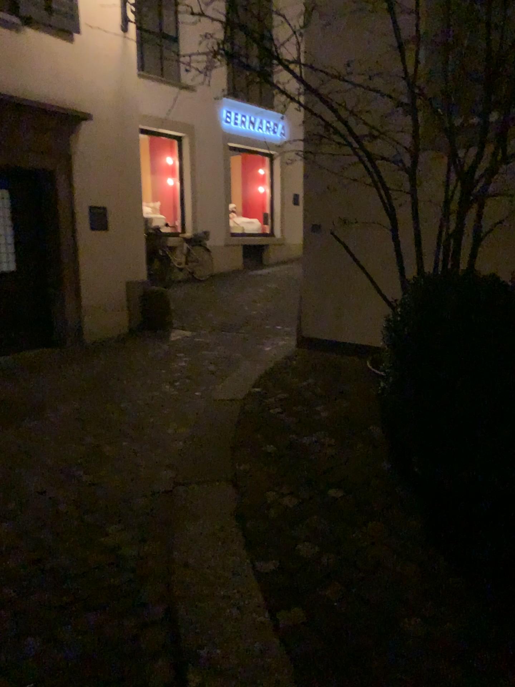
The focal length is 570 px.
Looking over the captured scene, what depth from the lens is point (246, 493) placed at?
261 cm

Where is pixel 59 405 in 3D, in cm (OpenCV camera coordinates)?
(-150, 53, 429)

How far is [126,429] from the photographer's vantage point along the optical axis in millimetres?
3730

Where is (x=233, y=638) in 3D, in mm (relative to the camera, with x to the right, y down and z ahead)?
(-69, 908, 1697)

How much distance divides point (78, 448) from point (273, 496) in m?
1.46

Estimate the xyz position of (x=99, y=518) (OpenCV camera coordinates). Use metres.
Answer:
(-0.73, 0.84, 2.62)

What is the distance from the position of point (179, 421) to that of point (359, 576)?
2.05m

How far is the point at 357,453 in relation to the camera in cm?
301

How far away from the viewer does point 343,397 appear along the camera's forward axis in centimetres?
395

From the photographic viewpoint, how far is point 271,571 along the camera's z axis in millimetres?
2020

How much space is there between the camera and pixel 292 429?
133 inches

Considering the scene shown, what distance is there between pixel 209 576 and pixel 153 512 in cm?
62

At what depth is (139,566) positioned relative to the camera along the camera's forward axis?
2.24 metres

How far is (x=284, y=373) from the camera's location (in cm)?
462

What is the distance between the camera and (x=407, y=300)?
2.00 meters
